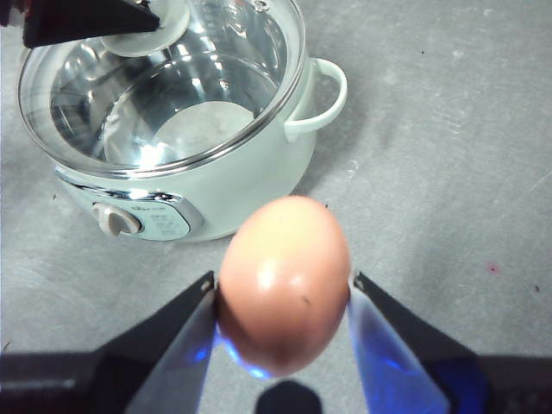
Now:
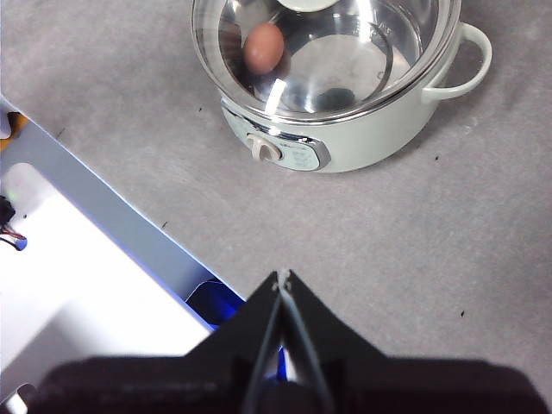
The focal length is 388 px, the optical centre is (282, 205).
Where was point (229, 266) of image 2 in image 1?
hidden
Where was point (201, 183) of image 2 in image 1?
[55, 283]
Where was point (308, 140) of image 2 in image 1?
[166, 197]
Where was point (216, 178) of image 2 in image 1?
[76, 274]
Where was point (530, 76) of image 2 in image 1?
[397, 115]
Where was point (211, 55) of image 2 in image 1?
[40, 120]
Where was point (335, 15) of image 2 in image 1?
[195, 80]
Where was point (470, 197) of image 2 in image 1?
[369, 241]
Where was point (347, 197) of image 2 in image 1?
hidden
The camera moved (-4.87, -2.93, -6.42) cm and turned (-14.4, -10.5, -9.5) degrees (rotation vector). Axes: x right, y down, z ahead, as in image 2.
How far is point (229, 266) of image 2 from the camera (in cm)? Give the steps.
In image 1: hidden, so can't triangulate
Estimated depth ≈ 45.2 cm
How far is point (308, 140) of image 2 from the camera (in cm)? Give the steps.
In image 1: (166, 197)
Lens distortion: small
Without the rotation = (166, 197) rotated by (14.4, 10.5, 9.5) degrees = (248, 86)
Shift in x = 248 − 308 = -60 px
Pixels from centre = 248 − 282 = -34 px
Depth = (focal length × move right − pixels from centre × move ahead) / shift = (388 × (-4.87) − (-34) × (-6.42)) / (-60) = (-1889.56 − 218.28) / (-60) = -2107.84 / (-60) = 35.1 cm
